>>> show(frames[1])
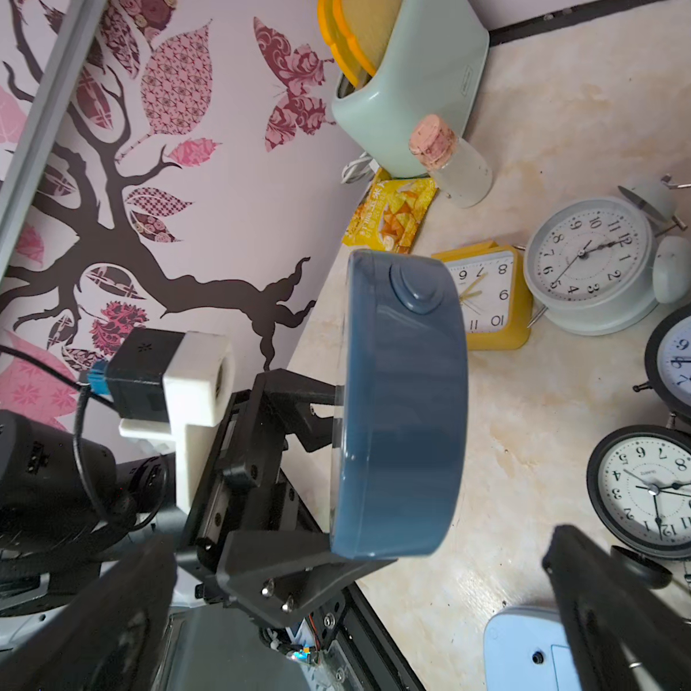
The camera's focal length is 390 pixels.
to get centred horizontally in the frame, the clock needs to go left.
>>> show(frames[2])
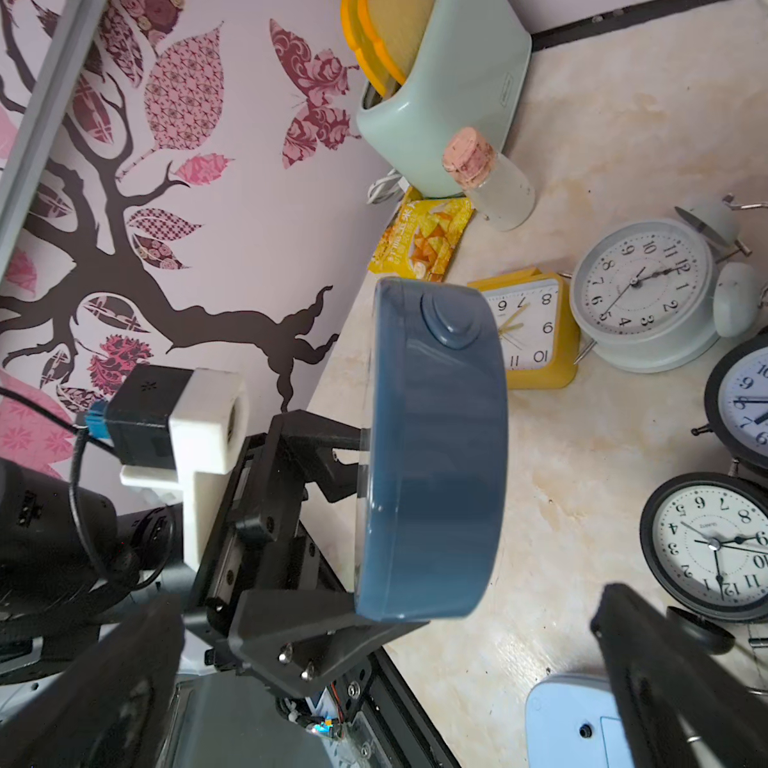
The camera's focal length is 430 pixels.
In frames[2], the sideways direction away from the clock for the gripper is left.
